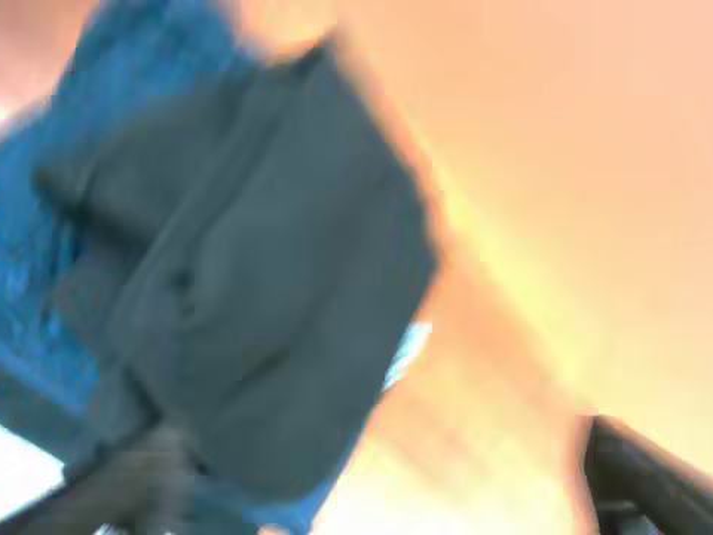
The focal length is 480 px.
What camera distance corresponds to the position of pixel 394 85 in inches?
18.31

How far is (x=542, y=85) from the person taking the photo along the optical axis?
37.0cm

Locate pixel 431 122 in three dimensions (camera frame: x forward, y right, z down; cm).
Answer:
(46.6, 7.4, -14.1)

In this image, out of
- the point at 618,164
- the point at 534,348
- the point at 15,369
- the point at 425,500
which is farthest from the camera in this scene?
the point at 534,348

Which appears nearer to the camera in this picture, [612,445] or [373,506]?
[612,445]

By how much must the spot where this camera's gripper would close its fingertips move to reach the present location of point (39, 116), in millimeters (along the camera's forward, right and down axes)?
(136, -152, -104)

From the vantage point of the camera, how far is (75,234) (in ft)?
0.723

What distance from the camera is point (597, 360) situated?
1.738 ft

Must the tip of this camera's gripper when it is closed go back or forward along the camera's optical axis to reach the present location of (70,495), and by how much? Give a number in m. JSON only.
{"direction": "back", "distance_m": 0.030}

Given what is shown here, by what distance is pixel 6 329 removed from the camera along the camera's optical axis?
214 mm

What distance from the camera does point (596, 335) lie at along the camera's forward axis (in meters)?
0.506

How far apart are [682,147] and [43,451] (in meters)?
0.431

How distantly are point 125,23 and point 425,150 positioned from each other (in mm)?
298

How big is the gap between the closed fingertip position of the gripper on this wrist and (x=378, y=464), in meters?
0.324

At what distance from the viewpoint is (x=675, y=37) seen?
0.293 meters

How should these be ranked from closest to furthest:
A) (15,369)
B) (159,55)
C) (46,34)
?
(15,369) < (159,55) < (46,34)

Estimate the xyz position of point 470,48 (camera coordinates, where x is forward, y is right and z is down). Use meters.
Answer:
(0.389, 0.093, -0.180)

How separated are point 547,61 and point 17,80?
36.4cm

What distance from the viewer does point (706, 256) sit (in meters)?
0.369

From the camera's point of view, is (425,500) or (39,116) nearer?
(39,116)

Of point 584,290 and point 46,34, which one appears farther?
point 584,290

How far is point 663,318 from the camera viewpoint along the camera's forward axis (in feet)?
1.427

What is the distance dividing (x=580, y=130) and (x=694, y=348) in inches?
9.50

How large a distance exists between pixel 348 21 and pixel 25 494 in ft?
1.418

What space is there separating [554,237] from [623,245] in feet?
0.207

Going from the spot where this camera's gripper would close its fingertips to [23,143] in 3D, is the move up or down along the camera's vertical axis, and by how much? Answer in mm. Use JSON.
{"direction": "up", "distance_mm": 89}

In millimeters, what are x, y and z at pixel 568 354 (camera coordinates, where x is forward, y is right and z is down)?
(548, 248, 102)
